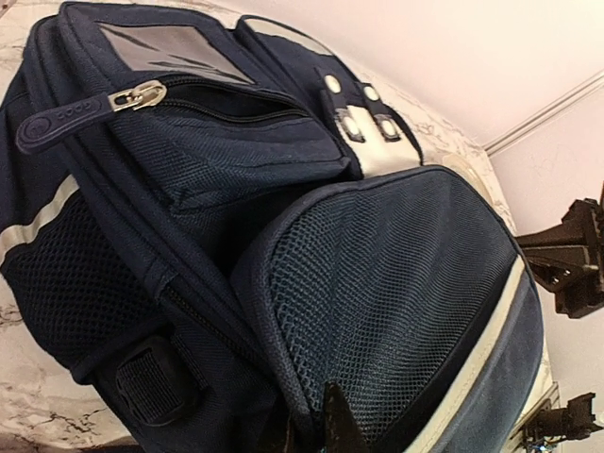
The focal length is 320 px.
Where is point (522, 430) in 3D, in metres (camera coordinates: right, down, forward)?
(0.411, 0.379, 0.432)

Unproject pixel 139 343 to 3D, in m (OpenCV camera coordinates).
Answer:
(-0.060, 0.039, 0.099)

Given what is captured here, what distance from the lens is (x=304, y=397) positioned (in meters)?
0.07

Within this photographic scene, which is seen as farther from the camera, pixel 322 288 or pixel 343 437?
pixel 322 288

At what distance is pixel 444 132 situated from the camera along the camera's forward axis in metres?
0.68

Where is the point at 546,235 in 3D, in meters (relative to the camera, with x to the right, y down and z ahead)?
(0.208, 0.002, 0.223)

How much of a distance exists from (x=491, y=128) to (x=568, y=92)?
285mm

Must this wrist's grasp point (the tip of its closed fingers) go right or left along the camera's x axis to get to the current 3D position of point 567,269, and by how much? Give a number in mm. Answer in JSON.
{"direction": "right", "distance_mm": 219}

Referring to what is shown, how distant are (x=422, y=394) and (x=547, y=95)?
973mm

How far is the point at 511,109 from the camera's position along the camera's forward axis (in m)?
0.73

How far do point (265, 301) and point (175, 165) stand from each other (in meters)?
0.05

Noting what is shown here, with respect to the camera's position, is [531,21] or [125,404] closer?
[125,404]

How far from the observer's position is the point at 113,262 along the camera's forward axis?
99mm

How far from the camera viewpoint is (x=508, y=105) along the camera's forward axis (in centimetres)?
71.3

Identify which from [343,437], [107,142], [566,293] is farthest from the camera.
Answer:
[566,293]

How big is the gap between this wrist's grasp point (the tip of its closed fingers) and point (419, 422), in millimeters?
40

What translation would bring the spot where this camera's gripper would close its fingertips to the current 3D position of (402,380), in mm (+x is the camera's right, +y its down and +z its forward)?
(31, -4, 3)

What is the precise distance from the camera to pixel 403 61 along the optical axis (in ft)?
1.93

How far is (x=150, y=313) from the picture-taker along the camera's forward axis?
0.333 feet

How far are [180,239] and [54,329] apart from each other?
68 millimetres

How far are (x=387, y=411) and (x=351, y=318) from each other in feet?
0.11

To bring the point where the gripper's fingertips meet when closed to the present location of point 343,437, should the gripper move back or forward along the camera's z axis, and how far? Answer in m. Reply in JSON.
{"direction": "back", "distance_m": 0.030}

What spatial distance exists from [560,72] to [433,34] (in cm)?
42.5

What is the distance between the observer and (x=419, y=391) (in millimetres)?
98

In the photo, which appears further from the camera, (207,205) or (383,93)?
(383,93)

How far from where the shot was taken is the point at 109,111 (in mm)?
81

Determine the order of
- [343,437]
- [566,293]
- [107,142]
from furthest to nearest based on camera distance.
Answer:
[566,293] > [107,142] > [343,437]
